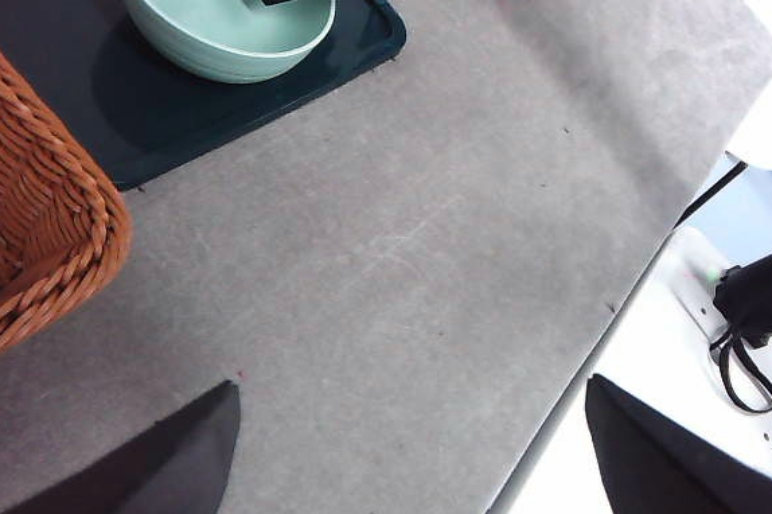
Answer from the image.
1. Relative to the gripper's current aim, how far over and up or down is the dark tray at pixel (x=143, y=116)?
Adjust 0.151 m to the left and 0.021 m up.
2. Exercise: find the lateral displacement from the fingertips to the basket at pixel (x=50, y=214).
About 0.153 m to the left, I think.
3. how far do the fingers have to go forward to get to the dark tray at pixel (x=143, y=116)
The dark tray at pixel (x=143, y=116) is 0.237 m ahead.
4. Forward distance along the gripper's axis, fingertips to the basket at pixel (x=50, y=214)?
0.139 m in the pointing direction.
